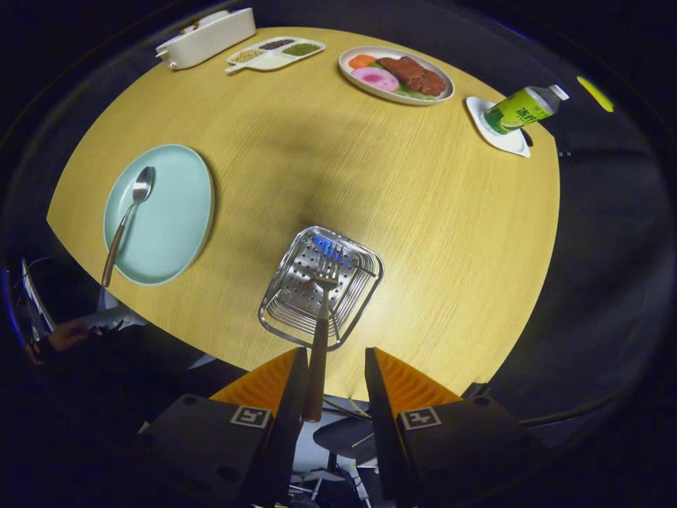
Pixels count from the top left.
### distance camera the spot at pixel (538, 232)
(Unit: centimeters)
The depth is 30.0 centimeters.

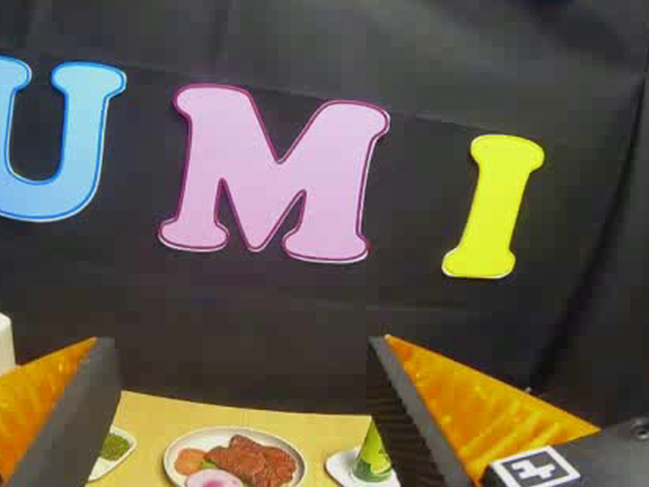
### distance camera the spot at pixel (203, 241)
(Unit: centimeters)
The depth is 81.5 centimeters.

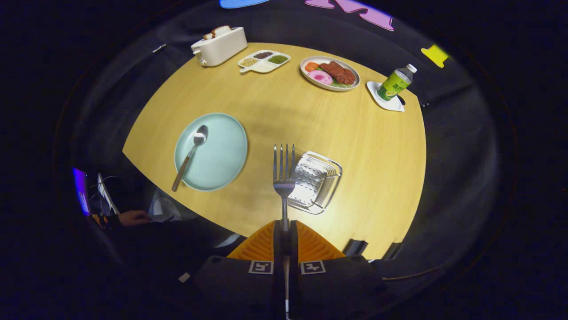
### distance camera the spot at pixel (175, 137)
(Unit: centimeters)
The depth is 33.6 centimeters.

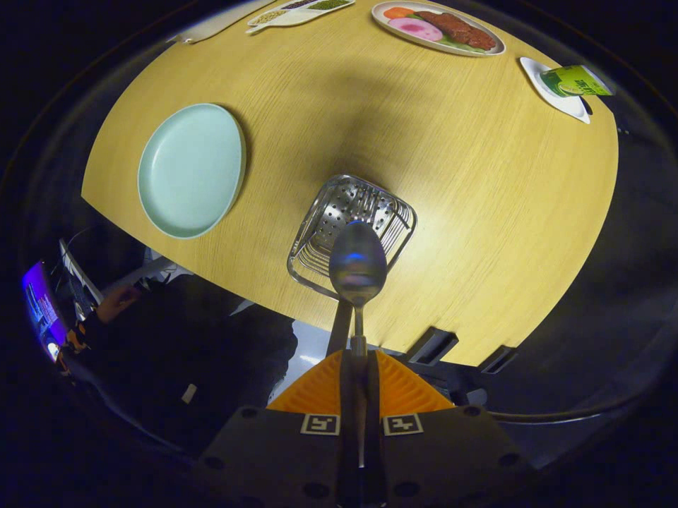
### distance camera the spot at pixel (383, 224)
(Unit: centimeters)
The depth is 25.5 centimeters.

